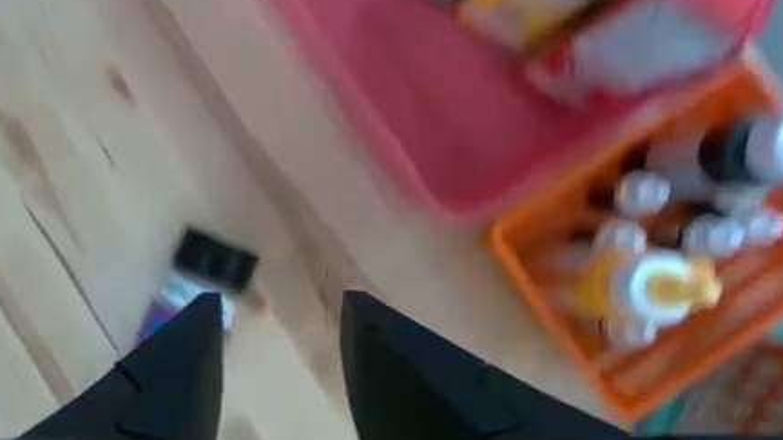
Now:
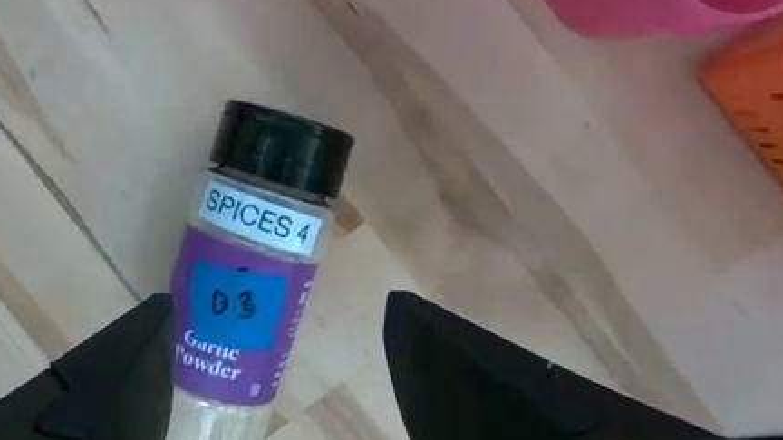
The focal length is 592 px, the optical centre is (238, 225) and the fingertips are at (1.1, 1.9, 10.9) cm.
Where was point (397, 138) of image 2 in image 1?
[293, 256]
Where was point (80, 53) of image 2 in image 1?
[96, 181]
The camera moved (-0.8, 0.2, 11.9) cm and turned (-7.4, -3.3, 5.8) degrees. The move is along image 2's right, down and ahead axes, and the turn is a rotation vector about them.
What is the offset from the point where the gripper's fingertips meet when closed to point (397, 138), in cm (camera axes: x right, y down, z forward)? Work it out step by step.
In image 1: (293, 256)
Lens distortion: small
With the camera's turn undone = (293, 256) rotated by (7.4, 3.3, -5.8) degrees = (327, 172)
Parallax in x = 327 - 397 = -70 px
Pixels from centre = 327 - 238 = 89 px
Depth = (focal length × move right - pixels from centre × move ahead) / parallax = (592 × (-0.8) - 89 × 11.9) / (-70) = (-473.6 - 1059.1) / (-70) = -1532.7 / (-70) = 21.9 cm
Right of the camera = (x - centre x) × depth / focal length = (397 - 238) × 21.9 / 592 = 5.9 cm
Down from the camera = (y - centre y) × depth / focal length = (138 - 225) × 21.9 / 592 = -3.2 cm
From the fingertips = (right, down, depth) - fingertips = (5.9, -3.2, 21.9) - (1.1, 1.9, 10.9) = (4.8, -5.1, 11.0) cm
Would closing now pinch that exact spot? no
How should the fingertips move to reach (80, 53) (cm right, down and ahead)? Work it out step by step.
In image 1: (96, 181)
Lens distortion: small
With the camera's turn undone = (96, 181) rotated by (7.4, 3.3, -5.8) degrees = (122, 117)
Parallax in y = 117 - 53 = 64 px
Pixels from centre = 117 - 225 = -108 px
Depth = (focal length × move down - pixels from centre × move ahead) / parallax = (592 × 0.2 - (-108) × 11.9) / 64 = (118.4 - (-1285.2)) / 64 = 1403.6 / 64 = 21.9 cm
Right of the camera = (x - centre x) × depth / focal length = (80 - 238) × 21.9 / 592 = -5.8 cm
Down from the camera = (y - centre y) × depth / focal length = (53 - 225) × 21.9 / 592 = -6.4 cm
From the fingertips = (right, down, depth) - fingertips = (-5.8, -6.4, 21.9) - (1.1, 1.9, 10.9) = (-6.9, -8.3, 11.0) cm
Would closing now pinch that exact spot? no
